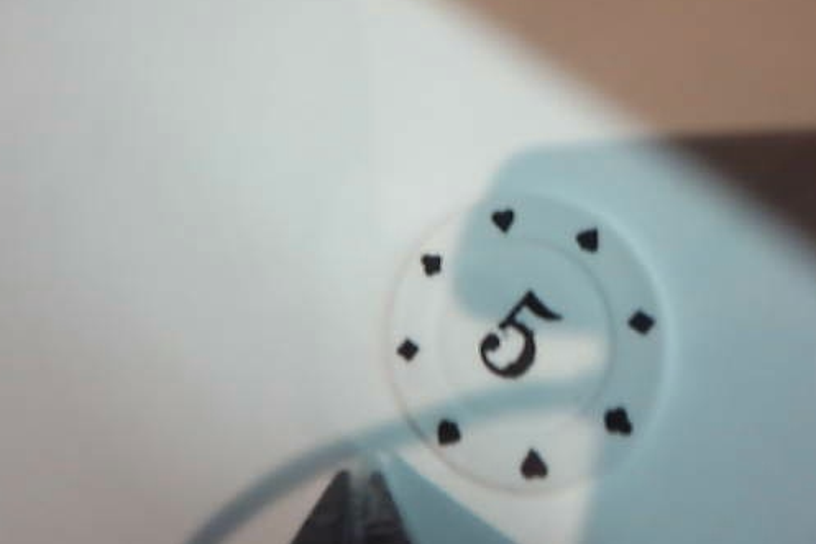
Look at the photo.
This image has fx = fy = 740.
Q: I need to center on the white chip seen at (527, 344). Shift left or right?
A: Confirmed: right.
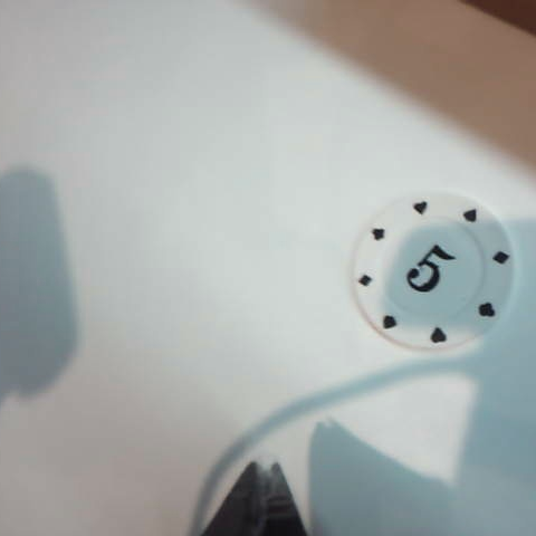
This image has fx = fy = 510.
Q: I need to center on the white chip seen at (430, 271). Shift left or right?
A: Confirmed: right.
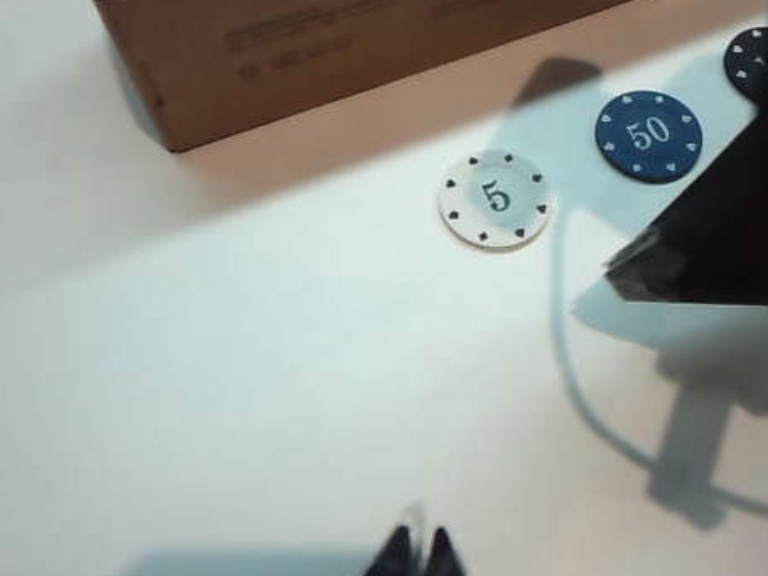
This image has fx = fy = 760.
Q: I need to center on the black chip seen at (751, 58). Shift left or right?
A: Confirmed: right.
